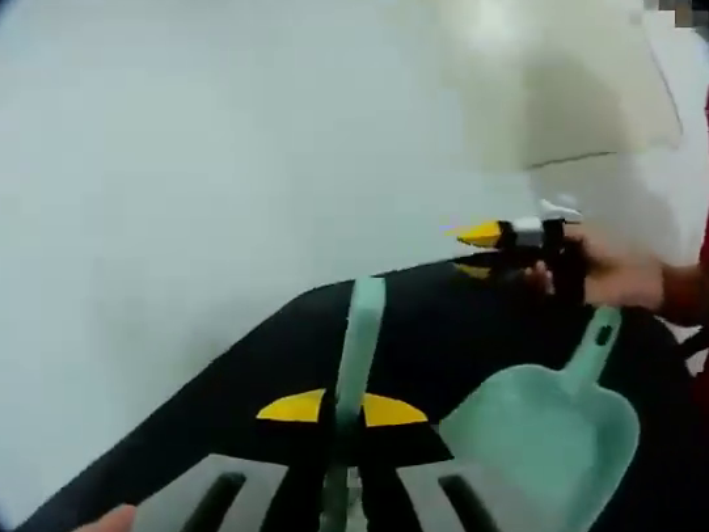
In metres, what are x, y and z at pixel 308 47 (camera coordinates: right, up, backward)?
(-0.110, 0.558, -0.540)

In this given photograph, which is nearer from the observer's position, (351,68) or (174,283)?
(174,283)

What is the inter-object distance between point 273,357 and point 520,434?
0.389m

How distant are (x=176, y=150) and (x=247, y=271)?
1.109 feet

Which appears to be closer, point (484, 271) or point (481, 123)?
point (484, 271)

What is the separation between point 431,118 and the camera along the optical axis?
0.517 m

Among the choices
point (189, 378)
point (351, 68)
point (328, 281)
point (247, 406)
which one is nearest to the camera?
point (247, 406)

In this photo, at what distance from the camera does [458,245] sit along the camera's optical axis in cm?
59.6

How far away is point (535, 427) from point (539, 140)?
20.89 inches

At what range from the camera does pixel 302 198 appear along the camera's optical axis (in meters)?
0.708

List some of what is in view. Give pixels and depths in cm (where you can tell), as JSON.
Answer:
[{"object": "broom", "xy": [354, 337]}, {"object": "black table", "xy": [465, 337], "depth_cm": 30.0}]

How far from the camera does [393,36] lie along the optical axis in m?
0.465

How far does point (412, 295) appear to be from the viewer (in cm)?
48.2

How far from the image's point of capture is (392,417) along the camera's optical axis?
87 millimetres

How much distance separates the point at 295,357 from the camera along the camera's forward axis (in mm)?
411

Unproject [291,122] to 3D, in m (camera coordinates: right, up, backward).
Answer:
(-0.160, 0.371, -0.636)

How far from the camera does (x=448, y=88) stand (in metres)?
0.475

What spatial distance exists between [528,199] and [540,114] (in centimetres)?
18.7
